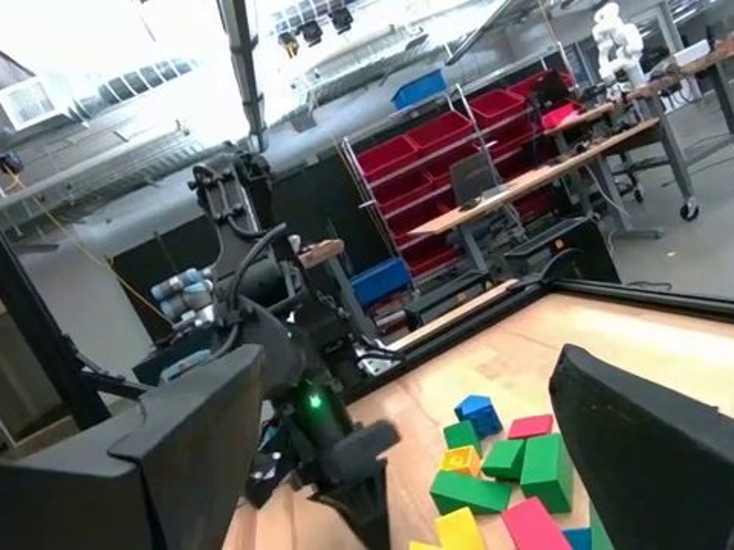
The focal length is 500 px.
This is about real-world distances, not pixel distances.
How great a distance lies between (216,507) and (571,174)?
14.086ft

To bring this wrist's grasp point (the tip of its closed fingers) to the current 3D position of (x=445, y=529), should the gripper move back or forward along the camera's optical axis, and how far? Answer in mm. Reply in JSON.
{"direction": "forward", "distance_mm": 269}

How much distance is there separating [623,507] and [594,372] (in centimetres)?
2.3

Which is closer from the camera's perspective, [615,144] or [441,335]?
[441,335]

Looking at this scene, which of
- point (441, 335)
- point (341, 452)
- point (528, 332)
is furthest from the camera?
point (441, 335)

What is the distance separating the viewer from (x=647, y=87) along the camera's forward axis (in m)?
3.404

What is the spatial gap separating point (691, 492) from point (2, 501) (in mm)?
79

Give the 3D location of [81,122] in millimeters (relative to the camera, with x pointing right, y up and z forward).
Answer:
(-2071, 1104, 3555)

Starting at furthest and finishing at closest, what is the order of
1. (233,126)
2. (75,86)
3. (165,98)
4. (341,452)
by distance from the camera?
1. (233,126)
2. (165,98)
3. (75,86)
4. (341,452)

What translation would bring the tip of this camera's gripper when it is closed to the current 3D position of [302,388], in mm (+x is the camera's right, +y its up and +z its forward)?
(-65, -77, 306)

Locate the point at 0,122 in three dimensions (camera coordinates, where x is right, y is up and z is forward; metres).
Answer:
(-2.500, 1.038, 3.334)

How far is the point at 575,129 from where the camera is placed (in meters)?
3.893

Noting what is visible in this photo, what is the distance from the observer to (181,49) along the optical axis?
11.554 feet

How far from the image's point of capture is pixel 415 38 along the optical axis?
4.749 metres

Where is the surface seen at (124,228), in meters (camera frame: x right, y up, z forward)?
(-2.311, 0.444, 4.681)

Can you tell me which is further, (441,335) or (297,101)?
(297,101)

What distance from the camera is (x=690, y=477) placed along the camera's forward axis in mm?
66

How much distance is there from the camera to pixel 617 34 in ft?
11.091

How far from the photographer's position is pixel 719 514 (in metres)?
0.062

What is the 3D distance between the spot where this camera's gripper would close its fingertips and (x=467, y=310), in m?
0.782

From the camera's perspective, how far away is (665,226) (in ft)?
11.615

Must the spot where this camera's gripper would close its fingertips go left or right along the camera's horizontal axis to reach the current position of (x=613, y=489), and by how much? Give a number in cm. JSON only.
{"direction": "right", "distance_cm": 3.1}

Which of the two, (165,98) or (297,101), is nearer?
(165,98)

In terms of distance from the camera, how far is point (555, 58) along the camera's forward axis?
4.932 meters

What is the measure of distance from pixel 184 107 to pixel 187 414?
4.864m

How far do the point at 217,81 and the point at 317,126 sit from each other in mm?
1131

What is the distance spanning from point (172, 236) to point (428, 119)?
2.641 meters
